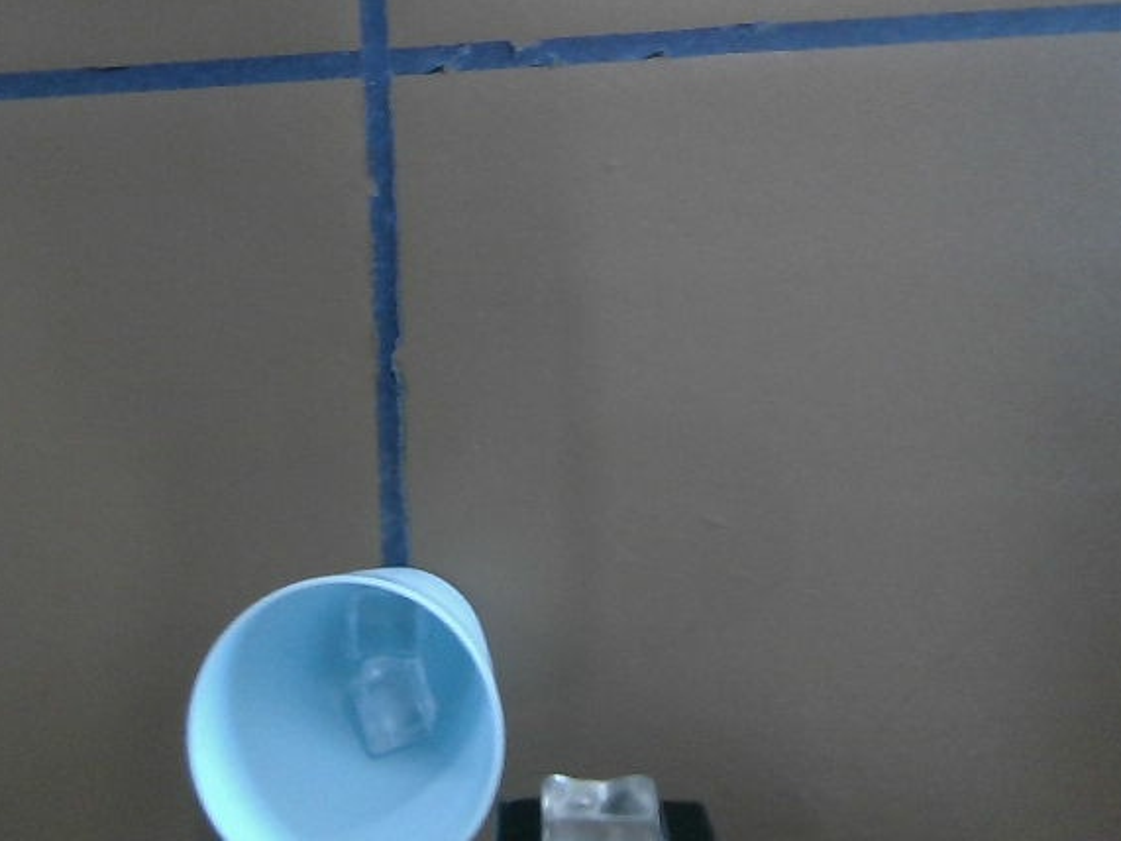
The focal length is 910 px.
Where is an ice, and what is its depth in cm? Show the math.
Position in the image: (586, 810)
Opposite edges: (542, 807), (658, 807)
Apparent size = 658 - 542 = 116 px
Real size ≈ 2.0 cm
Depth = focal length × real size / apparent size = 910 × 2.0 / 116 = 15.7 cm
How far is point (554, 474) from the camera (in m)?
0.306
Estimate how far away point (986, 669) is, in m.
0.297
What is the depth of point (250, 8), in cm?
32.0
